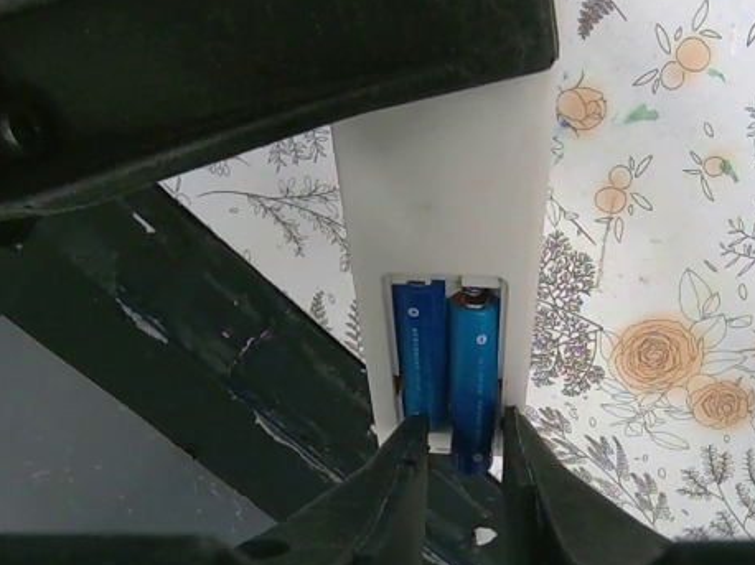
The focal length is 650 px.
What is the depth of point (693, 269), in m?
0.277
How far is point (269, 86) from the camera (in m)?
0.087
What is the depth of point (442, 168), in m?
0.104
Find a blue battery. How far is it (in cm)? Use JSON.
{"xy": [473, 308], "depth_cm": 12.6}
